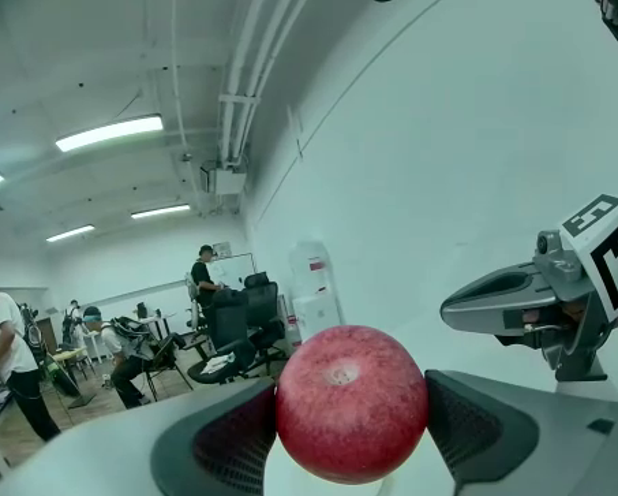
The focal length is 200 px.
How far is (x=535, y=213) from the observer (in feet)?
1.380

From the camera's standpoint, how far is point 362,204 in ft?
4.049

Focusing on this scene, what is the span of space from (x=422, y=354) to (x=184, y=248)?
17.542 ft

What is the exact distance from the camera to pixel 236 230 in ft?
18.117

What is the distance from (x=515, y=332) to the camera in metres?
0.107

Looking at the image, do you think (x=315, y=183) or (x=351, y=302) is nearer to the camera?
(x=351, y=302)

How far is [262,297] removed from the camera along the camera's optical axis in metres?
2.488

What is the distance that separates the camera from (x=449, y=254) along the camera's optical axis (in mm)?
735

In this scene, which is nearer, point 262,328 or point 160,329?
point 262,328

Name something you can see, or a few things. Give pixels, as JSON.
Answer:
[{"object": "white plate", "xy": [352, 495]}]

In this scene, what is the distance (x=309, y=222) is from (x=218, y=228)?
4065 mm

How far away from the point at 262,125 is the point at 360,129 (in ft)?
7.265

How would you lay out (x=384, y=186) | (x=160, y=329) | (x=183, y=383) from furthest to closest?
1. (x=160, y=329)
2. (x=183, y=383)
3. (x=384, y=186)

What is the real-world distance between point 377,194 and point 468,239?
1.878 ft

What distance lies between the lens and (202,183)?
3.659 m

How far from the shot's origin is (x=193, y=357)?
3.077 m

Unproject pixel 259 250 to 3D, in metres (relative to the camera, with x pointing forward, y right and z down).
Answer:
(4.220, -0.996, 0.046)

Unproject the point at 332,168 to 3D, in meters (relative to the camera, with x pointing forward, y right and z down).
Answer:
(1.488, 0.158, -0.585)
